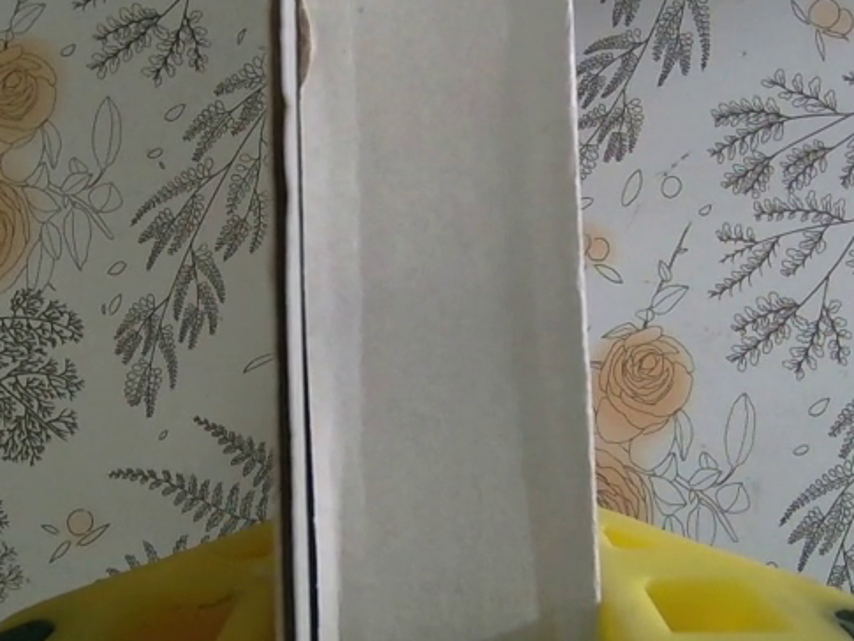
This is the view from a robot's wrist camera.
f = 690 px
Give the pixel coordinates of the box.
432,256

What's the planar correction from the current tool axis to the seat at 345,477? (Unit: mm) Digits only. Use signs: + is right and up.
no seat visible

